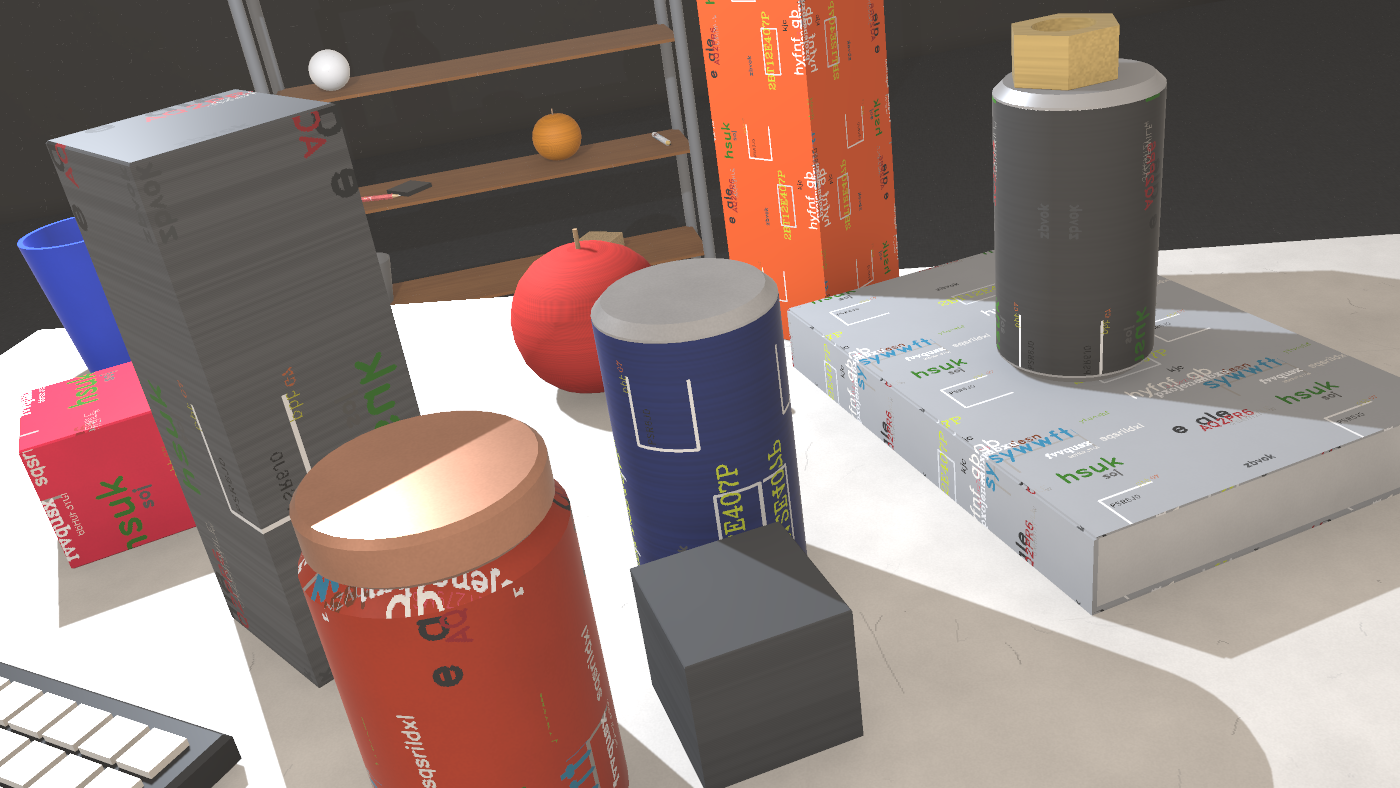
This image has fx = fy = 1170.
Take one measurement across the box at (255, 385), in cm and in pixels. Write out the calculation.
Real size ≈ 9.8 cm
Endpoints: (157, 424), (397, 330)
Size in the image = √((397 - 157)² + (424 - 330)²) = 258 px
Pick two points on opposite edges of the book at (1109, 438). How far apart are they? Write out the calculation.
Real size ≈ 25.9 cm
Endpoints: (797, 306), (1315, 525)
Size in the image = √((1315 - 797)² + (525 - 306)²) = 562 px
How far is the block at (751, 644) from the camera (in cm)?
37.0
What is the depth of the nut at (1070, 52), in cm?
43.0
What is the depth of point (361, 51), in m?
3.64
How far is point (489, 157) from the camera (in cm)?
357.2
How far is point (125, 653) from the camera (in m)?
0.47
